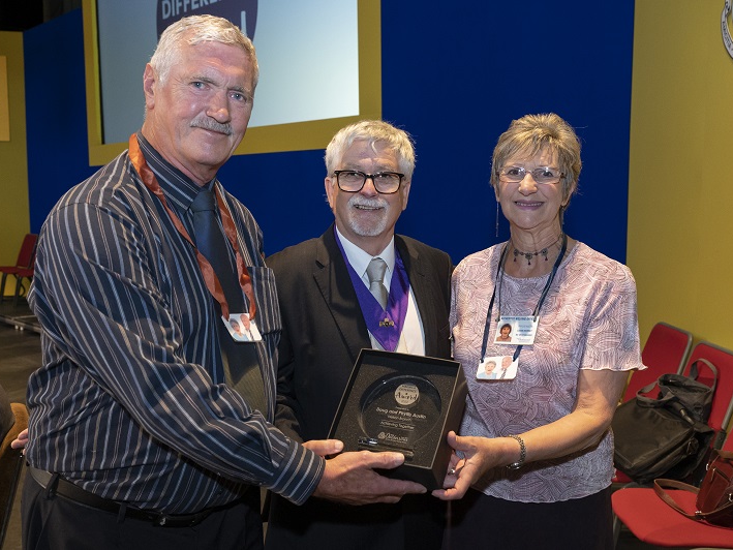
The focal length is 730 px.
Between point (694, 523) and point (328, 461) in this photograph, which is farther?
point (694, 523)

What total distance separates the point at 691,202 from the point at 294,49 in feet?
10.7

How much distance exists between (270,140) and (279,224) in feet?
2.31

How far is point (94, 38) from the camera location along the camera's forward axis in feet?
27.5

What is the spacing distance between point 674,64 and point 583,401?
2.47 meters

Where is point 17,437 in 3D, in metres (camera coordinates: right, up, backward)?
(-1.01, -0.47, -2.14)

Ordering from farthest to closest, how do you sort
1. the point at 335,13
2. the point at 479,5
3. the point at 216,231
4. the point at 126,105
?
the point at 126,105, the point at 335,13, the point at 479,5, the point at 216,231

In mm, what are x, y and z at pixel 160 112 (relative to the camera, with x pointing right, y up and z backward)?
(-460, 365, -1650)

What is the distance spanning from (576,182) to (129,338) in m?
1.30

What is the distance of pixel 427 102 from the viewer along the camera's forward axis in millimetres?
4680

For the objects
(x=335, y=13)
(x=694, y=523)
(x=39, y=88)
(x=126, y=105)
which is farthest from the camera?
(x=39, y=88)

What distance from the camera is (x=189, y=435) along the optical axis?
143 cm

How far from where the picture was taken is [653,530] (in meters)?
2.67

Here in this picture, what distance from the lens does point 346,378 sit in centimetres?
195

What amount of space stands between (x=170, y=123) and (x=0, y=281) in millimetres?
11929

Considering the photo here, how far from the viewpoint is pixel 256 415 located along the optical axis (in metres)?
1.54

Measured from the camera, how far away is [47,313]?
4.96ft

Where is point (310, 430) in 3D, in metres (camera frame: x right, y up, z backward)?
(-0.15, -0.42, -1.99)

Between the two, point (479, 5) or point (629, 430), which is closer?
point (629, 430)

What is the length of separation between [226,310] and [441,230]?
3.19 meters

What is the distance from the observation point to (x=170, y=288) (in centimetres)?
151

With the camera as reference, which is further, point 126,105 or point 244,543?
point 126,105

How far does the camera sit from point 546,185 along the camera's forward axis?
1.99 metres
